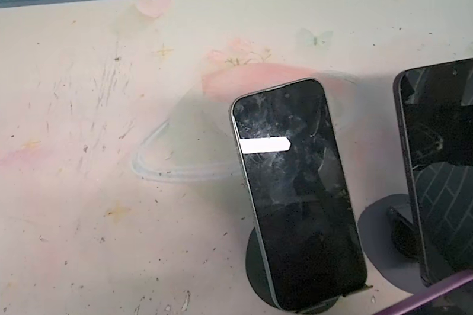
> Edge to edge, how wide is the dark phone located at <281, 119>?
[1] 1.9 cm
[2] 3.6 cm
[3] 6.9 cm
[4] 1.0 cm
3
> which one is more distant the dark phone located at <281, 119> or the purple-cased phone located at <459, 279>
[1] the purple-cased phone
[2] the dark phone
2
